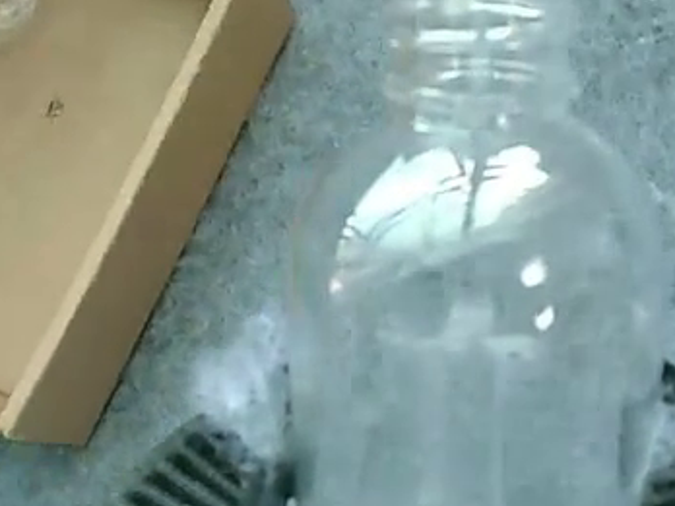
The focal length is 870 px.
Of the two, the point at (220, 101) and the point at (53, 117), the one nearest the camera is the point at (220, 101).
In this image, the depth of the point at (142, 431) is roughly 26.1 centimetres.
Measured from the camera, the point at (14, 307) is 28.1 centimetres away.
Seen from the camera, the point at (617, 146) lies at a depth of 24.8 centimetres.
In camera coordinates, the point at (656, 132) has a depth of 24.6 centimetres.
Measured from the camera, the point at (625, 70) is 25.3 centimetres away.
